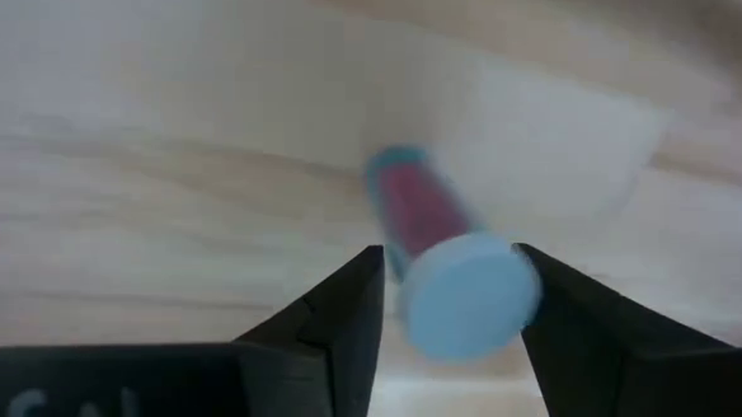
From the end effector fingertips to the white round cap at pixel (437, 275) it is 1.4 in.
